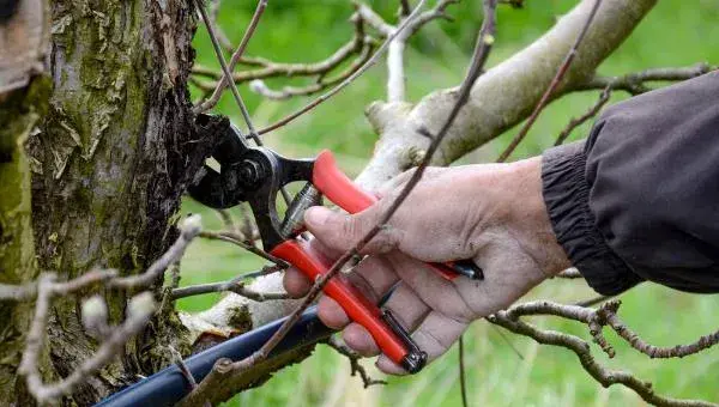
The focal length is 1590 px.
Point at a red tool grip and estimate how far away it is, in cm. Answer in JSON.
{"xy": [351, 195], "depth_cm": 101.5}
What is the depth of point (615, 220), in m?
0.939
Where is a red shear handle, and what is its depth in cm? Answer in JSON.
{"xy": [350, 303], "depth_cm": 101.5}
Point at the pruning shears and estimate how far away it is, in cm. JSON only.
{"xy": [283, 232], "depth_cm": 101.7}
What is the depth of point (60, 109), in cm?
89.9
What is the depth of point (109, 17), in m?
0.898
